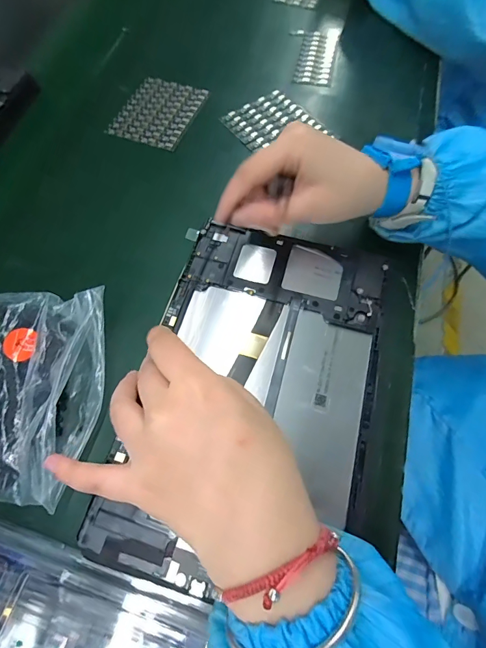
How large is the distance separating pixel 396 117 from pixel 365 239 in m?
0.174

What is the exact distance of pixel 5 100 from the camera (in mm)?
368

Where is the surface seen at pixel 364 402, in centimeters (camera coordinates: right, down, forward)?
(7.7, 5.0, 24.9)

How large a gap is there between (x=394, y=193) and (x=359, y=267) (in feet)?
0.185

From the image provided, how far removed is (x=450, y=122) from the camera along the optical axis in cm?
55.9

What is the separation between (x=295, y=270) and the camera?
0.288 m

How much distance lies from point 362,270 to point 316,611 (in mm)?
212

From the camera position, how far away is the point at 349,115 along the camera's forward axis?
0.397 meters

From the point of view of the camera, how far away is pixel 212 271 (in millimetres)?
285

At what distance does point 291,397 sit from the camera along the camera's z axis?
25.1 cm

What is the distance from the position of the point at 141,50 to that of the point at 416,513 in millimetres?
1935

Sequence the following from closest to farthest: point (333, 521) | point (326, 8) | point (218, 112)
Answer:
point (333, 521) → point (218, 112) → point (326, 8)

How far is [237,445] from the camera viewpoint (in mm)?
173

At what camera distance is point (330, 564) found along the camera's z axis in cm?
16.8

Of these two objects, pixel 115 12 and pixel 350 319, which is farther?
pixel 115 12

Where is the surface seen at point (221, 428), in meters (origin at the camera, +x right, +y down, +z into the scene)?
(-0.010, 0.047, 0.173)

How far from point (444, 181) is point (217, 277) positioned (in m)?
0.173

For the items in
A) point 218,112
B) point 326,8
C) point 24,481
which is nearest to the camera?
point 24,481

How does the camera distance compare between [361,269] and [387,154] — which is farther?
[361,269]

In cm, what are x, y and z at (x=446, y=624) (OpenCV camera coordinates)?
(17.1, 25.3, 34.2)

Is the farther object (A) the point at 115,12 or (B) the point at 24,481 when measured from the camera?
(A) the point at 115,12

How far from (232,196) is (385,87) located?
0.293m

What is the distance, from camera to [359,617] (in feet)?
0.528
